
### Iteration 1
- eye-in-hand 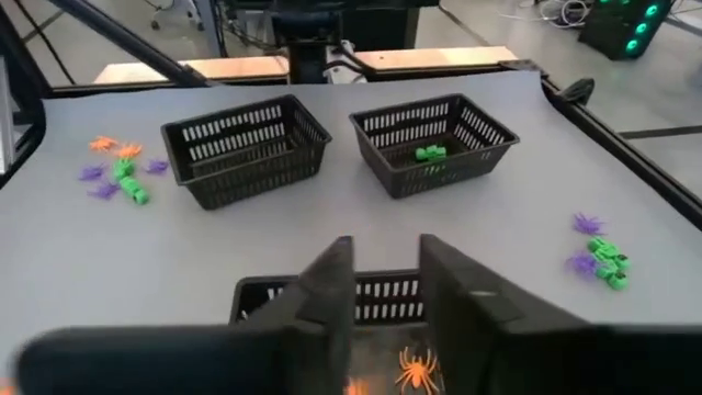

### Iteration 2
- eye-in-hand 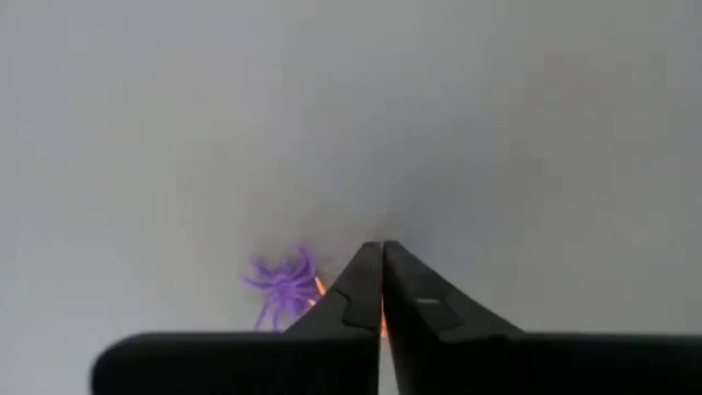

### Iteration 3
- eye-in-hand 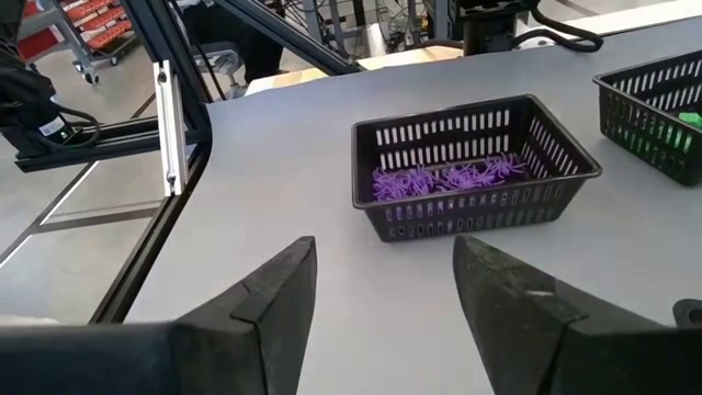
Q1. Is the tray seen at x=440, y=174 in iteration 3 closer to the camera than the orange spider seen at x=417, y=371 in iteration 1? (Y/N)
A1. N

